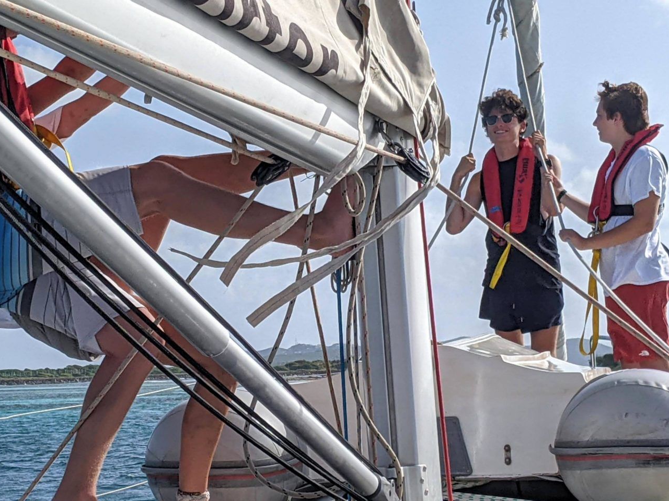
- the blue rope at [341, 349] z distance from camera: 4.73 metres
